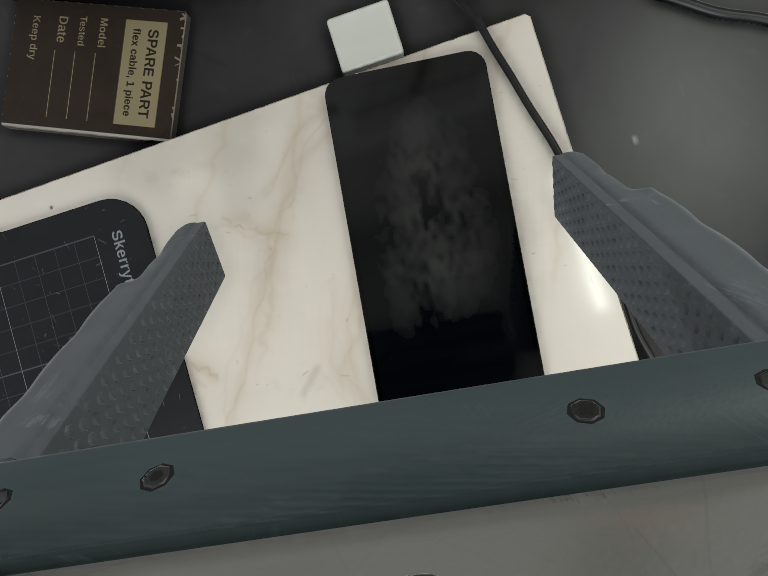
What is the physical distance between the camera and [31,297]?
0.831 feet

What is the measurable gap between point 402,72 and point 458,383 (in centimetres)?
13.9

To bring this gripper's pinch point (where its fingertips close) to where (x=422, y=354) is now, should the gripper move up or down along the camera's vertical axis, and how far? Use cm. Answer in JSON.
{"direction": "down", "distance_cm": 5.5}

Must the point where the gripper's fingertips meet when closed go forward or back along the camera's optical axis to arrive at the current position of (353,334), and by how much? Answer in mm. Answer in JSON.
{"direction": "forward", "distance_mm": 37}

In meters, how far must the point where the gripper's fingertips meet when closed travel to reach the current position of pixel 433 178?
0.046

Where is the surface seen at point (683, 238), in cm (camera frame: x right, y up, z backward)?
(6.9, 1.1, -12.6)

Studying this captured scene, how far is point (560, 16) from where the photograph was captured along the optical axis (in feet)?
0.817

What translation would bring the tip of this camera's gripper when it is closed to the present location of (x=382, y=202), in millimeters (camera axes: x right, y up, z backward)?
(1, 12, -35)

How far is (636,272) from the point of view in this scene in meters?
0.138

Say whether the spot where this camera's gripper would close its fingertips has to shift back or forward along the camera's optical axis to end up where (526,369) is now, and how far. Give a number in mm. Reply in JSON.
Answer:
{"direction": "forward", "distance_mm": 28}

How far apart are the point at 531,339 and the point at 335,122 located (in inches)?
5.05

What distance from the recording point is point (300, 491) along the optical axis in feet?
0.225

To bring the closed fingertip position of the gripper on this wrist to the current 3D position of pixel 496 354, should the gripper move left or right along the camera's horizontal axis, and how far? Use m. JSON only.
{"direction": "right", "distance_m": 0.050}

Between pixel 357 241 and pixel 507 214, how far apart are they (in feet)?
0.218

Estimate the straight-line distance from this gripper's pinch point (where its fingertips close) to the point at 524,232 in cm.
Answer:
7.0

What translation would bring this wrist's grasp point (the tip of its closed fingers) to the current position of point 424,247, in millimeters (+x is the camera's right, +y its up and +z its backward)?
(19, -8, -33)

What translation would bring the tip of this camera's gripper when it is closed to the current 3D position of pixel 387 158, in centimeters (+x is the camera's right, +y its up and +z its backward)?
(0.3, 3.1, -3.5)

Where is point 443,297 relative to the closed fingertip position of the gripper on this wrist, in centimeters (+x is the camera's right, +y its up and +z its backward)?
(2.7, -3.0, -3.2)

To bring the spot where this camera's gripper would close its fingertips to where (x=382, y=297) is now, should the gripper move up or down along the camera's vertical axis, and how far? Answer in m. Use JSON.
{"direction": "down", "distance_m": 0.030}

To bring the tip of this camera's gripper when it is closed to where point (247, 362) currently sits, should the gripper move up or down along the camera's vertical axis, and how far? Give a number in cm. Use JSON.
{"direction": "down", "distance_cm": 6.0}
